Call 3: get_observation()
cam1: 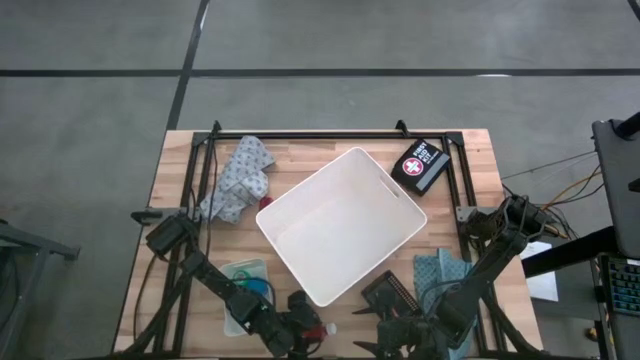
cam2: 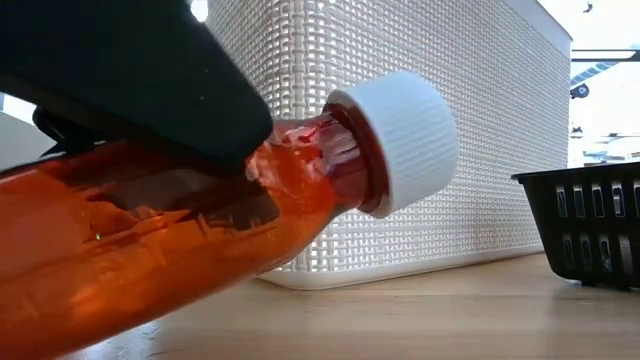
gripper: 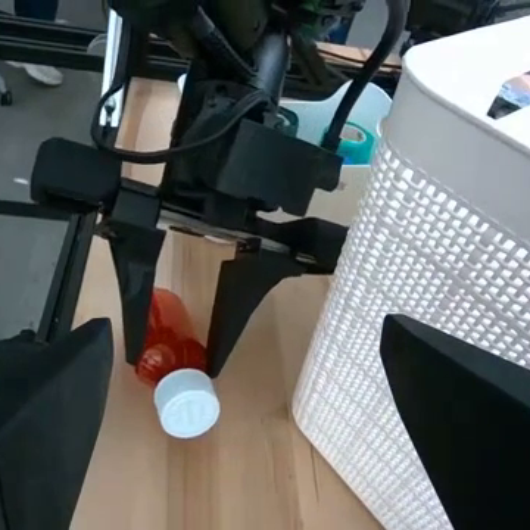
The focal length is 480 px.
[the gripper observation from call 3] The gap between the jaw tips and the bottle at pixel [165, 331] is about 17.3 centimetres.
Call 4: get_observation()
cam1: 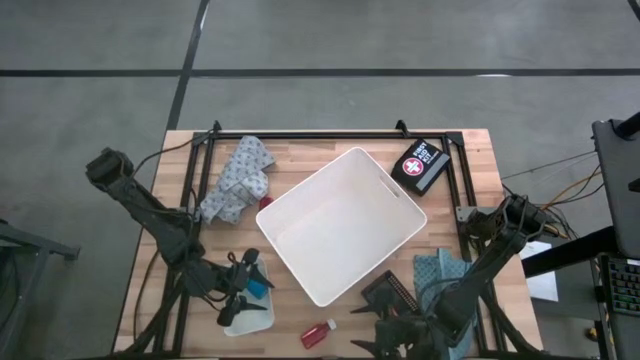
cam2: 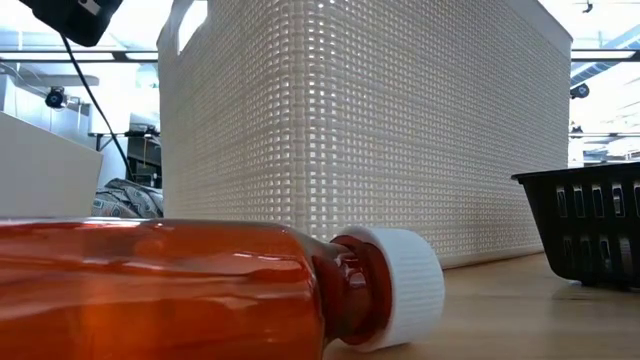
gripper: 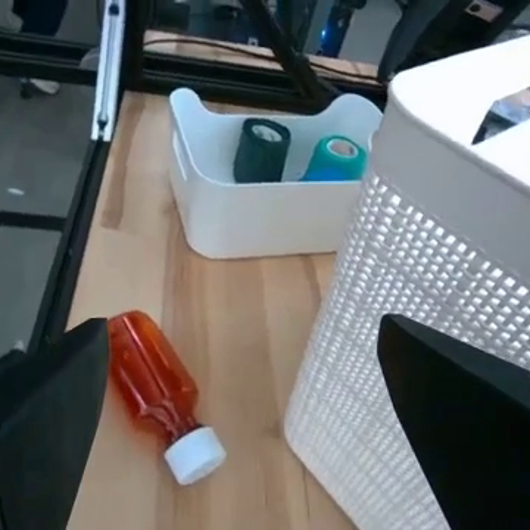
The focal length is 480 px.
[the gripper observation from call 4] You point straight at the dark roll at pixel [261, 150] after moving 3.4 centimetres to the right and 0.0 centimetres up.
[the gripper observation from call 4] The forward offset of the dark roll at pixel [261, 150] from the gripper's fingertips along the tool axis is 33.8 centimetres.
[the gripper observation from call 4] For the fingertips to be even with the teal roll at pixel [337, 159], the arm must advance 32.7 centimetres.
